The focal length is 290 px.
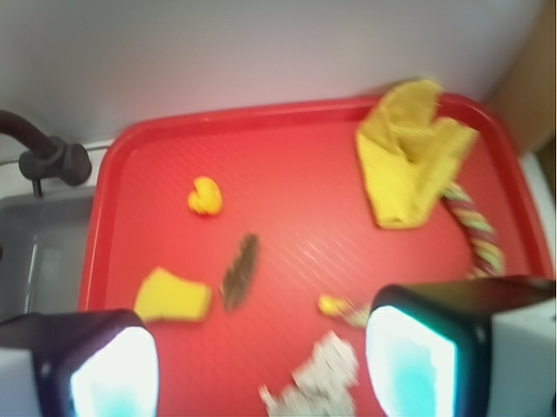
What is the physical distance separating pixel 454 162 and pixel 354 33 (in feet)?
0.439

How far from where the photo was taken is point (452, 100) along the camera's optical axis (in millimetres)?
270

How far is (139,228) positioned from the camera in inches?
10.71

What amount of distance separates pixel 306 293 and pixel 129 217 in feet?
0.599

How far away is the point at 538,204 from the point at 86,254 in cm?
42.6

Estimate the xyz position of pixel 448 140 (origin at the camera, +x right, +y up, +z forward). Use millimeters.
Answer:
(152, 60, 229)

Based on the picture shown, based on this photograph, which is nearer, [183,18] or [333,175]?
[183,18]

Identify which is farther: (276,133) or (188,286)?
(276,133)

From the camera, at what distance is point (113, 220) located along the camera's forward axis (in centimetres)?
27.7

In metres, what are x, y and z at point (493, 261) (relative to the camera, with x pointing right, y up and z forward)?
(0.182, -0.038, 0.216)

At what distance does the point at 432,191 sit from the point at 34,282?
0.387 metres

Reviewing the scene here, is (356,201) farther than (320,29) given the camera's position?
Yes

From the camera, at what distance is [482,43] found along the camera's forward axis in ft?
0.723

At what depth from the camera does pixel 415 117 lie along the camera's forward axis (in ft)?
0.890

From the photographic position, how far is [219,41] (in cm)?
22.5

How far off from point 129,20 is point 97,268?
0.676 feet

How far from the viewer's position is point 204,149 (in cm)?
29.3

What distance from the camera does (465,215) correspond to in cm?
23.3

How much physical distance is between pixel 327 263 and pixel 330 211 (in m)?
0.047

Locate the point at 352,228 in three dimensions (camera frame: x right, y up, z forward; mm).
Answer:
(76, -14, 249)

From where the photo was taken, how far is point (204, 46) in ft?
0.750
